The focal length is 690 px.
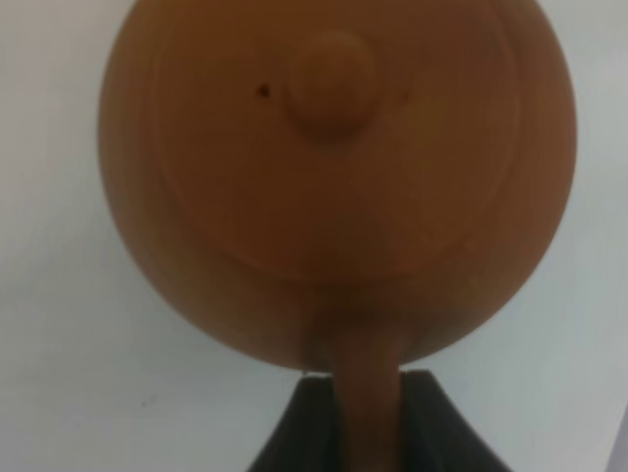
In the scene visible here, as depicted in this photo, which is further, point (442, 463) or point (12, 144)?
point (12, 144)

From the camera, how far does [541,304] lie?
32.5cm

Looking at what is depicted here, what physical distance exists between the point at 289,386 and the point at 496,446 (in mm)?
139

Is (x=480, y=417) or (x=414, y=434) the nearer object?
(x=414, y=434)

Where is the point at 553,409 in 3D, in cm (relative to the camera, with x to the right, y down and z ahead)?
(12.6, 9.1, 36.5)

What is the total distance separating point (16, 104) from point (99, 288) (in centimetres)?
6.1

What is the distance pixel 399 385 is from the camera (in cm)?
10.7

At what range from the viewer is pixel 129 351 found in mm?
231

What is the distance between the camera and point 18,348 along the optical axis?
21.3cm

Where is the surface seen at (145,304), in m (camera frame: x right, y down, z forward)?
(-0.054, 0.022, 0.227)

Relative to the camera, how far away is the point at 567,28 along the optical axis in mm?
269

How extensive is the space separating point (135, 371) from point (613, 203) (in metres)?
0.227

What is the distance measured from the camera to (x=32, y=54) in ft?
0.604

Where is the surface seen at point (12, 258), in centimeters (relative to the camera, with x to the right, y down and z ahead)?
(-8.6, 0.6, 20.2)

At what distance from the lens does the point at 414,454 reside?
94 millimetres

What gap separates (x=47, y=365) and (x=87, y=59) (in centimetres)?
9.5

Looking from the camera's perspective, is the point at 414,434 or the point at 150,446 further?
the point at 150,446

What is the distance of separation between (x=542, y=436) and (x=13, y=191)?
0.294 metres

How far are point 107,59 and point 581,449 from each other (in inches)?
13.27

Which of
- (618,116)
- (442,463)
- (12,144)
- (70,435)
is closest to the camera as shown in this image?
(442,463)

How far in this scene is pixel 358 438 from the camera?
0.100m

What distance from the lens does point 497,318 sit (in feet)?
1.032

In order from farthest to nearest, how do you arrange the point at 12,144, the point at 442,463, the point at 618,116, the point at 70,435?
the point at 618,116 → the point at 70,435 → the point at 12,144 → the point at 442,463
